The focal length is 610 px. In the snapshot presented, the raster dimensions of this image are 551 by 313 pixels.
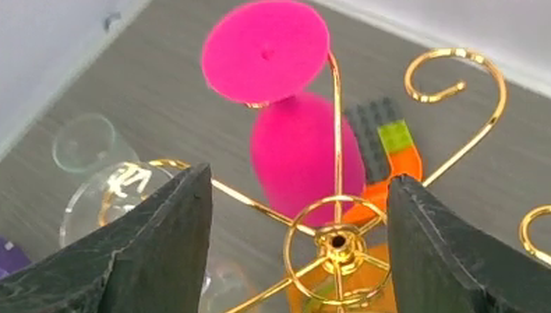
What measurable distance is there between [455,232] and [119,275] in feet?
0.177

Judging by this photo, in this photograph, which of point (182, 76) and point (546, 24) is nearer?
point (546, 24)

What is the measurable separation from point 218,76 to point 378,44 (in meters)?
0.449

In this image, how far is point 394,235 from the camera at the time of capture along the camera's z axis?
0.131 metres

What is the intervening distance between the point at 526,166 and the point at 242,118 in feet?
1.094

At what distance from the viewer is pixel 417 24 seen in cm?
74.4

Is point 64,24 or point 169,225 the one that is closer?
point 169,225

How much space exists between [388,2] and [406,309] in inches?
26.83

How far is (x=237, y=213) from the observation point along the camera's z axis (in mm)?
684

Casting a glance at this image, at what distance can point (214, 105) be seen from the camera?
0.760 meters

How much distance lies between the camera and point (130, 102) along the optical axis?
0.789 meters

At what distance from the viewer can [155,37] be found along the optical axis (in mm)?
835

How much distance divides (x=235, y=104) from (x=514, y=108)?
13.08 inches

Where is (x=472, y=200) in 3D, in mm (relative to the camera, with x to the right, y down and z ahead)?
(209, 46, 633)

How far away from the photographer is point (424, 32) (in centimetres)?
74.2

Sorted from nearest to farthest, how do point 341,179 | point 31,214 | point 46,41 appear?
point 341,179 → point 31,214 → point 46,41

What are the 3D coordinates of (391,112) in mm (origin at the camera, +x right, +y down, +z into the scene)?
(135, -52, 691)

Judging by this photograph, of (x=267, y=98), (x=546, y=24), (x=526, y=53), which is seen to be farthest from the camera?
(x=526, y=53)

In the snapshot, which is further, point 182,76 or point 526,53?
point 182,76

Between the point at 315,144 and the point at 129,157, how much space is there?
319 millimetres

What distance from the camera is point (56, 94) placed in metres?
0.821

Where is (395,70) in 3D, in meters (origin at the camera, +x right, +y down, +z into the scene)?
(0.148, -0.106, 0.730)

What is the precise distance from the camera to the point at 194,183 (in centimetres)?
13.3
